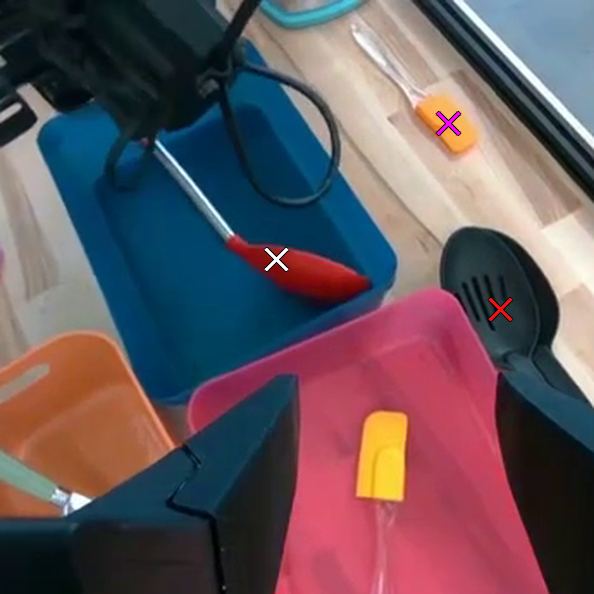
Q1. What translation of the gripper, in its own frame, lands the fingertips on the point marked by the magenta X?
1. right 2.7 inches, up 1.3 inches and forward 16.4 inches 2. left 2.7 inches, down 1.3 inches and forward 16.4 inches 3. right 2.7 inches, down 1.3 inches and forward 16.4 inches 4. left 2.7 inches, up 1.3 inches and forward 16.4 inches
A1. 1

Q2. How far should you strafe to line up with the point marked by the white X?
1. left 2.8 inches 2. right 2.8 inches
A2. 1

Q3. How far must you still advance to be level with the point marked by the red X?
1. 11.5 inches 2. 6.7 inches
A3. 1

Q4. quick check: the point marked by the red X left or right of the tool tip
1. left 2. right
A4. 2

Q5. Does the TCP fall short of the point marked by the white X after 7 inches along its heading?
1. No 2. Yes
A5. 2

